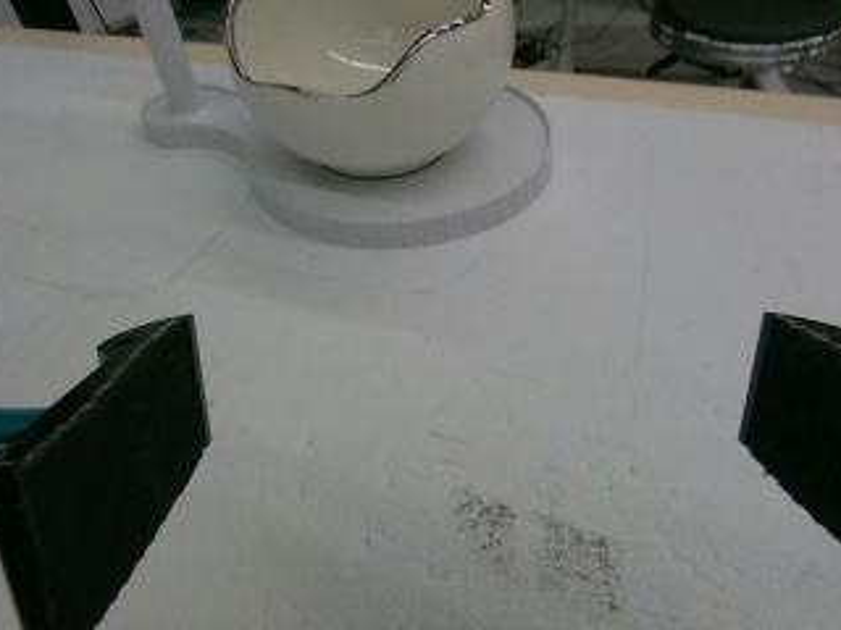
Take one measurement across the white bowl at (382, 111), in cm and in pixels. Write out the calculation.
True size ≈ 11.8 cm
Edges: (237, 87), (503, 87)
Size in pixels = 503 − 237 = 266 px
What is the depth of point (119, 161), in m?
0.338
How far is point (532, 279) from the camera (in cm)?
25.0
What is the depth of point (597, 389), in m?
0.208
